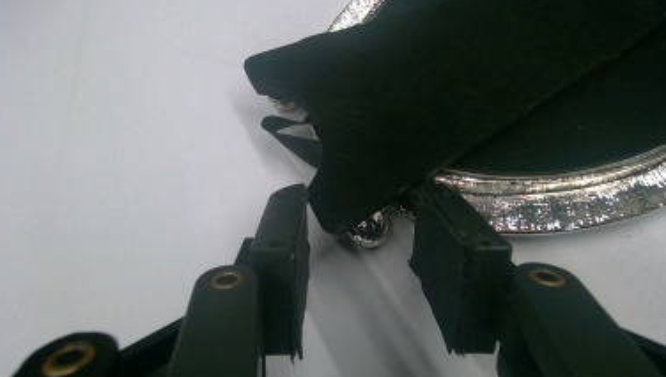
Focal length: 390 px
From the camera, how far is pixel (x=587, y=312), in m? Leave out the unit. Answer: 0.056
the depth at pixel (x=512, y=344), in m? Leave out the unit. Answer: 0.063
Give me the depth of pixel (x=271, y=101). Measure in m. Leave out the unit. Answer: 0.138
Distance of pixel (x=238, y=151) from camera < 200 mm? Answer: Yes.
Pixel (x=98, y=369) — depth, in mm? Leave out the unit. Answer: 49
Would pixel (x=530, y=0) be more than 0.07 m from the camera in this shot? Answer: Yes.
